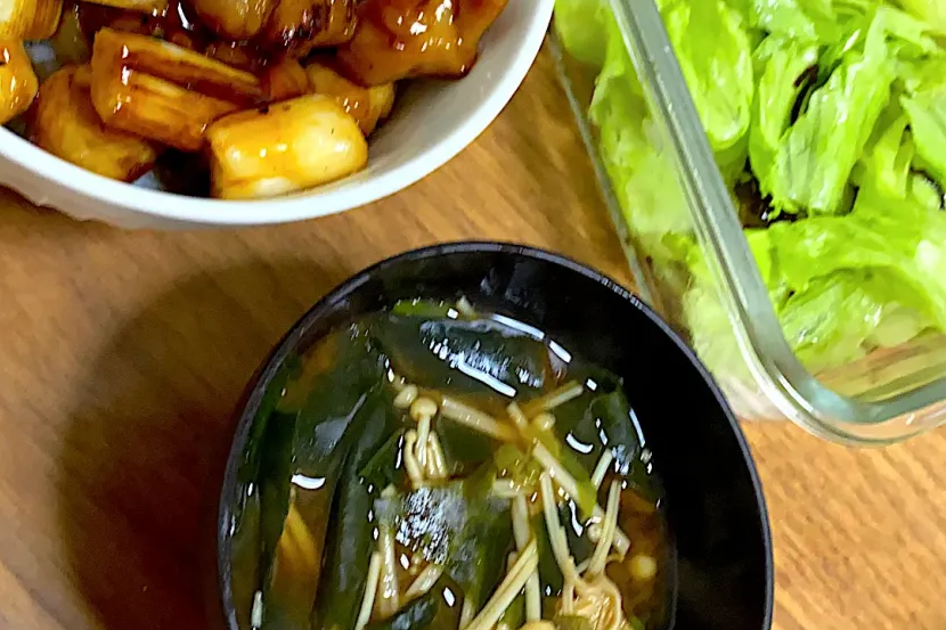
Q: What would a ruler say the grilled leek segment at pixel (x=164, y=88) is, lengthwise? Round it.
A: 0.03 m
Q: i need the depth for the grilled leek segment at pixel (x=164, y=88)
Round it.
A: 0.39 m
Q: Give your best guess for how wide the grilled leek segment at pixel (x=164, y=88) is. Round it.
A: 0.02 m
